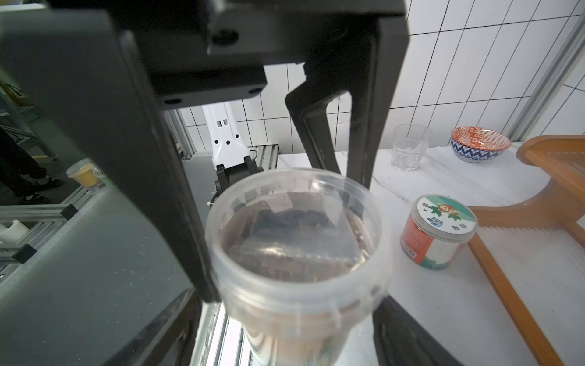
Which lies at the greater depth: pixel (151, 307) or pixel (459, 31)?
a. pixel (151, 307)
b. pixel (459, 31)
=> b.
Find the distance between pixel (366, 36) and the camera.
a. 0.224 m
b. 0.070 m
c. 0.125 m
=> b.
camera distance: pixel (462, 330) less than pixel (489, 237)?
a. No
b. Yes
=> b.
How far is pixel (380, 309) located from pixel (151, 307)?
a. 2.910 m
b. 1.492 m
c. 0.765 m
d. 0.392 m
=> d.
